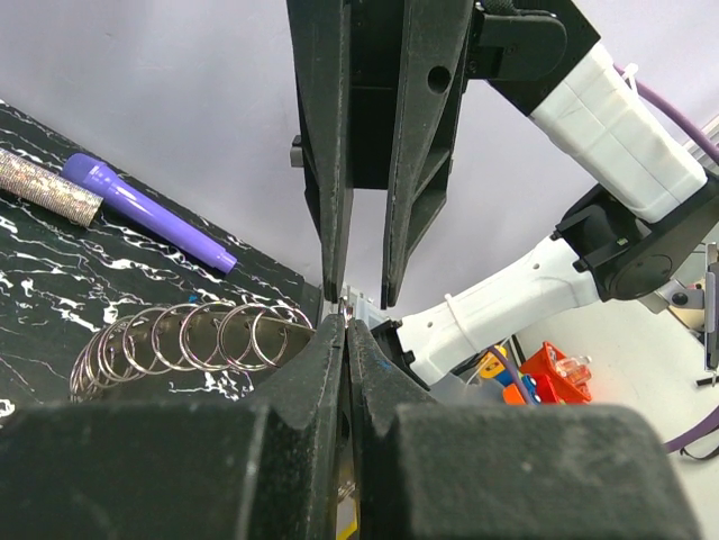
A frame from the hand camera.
pixel (x=127, y=430) depth:
1.3in
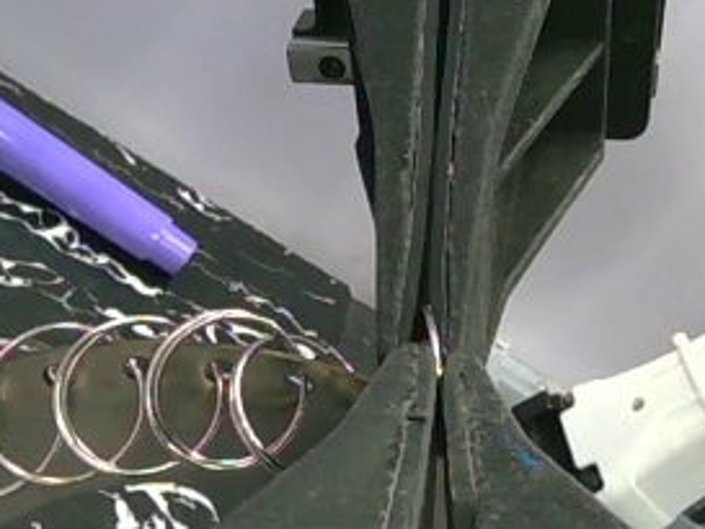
pixel (x=89, y=197) depth:
23.6in
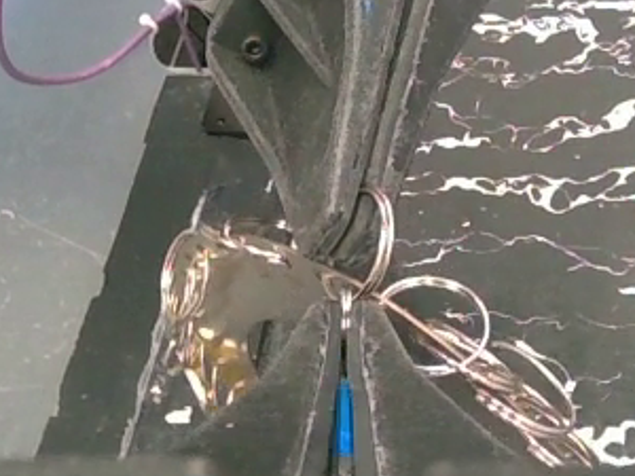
pixel (x=180, y=127) depth:
23.9in
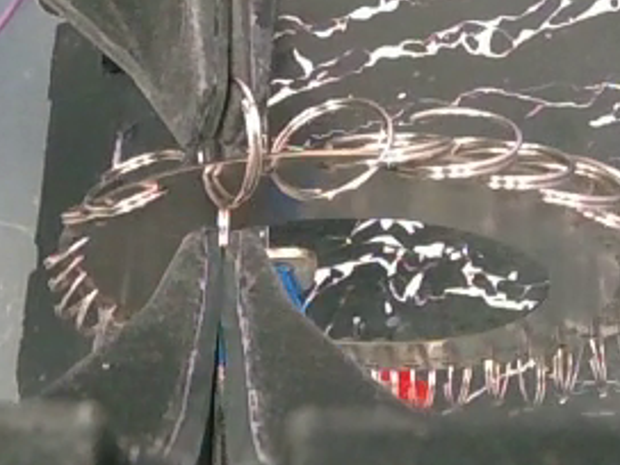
pixel (x=529, y=64) depth:
18.8in
